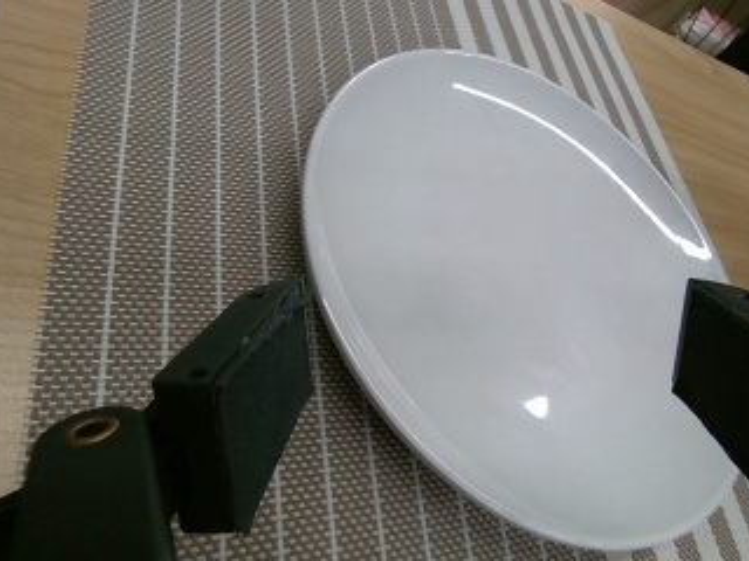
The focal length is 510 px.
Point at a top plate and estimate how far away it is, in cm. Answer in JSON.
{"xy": [509, 246], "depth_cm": 20.6}
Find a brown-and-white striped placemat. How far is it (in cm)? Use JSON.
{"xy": [209, 78], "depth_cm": 17.0}
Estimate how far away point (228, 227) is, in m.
0.149
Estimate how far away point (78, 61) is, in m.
0.150
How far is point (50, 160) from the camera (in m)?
0.133
